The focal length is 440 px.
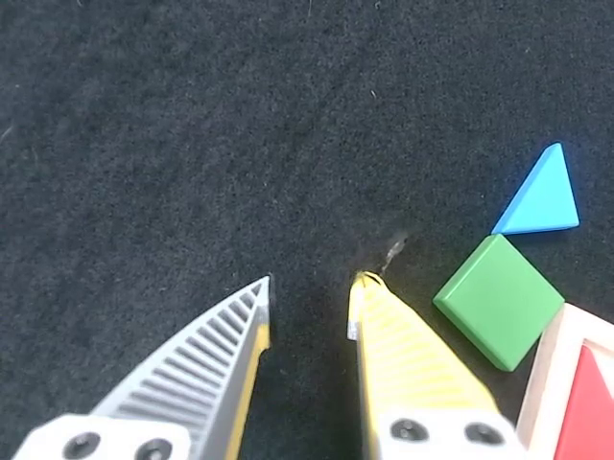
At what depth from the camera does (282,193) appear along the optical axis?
0.503ft

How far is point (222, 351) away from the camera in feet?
0.325

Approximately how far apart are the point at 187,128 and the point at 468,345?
125 mm

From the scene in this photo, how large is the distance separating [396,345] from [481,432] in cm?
2.9

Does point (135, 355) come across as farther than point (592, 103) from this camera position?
No

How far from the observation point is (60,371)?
132 millimetres

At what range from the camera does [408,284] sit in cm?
15.5

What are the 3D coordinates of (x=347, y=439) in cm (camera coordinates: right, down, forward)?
(1.7, 7.0, 14.2)

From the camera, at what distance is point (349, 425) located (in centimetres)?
14.3

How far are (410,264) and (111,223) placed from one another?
103 millimetres

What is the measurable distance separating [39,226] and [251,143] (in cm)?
7.4

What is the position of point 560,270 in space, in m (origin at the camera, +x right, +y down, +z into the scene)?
(0.100, 0.018, 0.167)

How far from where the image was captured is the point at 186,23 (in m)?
0.160

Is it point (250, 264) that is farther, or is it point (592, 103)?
point (592, 103)

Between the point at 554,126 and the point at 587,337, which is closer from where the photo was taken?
the point at 587,337

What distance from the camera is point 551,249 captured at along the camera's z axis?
6.60 inches

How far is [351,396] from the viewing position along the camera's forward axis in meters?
0.145

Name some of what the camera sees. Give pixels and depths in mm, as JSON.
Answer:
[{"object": "green square", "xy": [499, 300], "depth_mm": 152}]
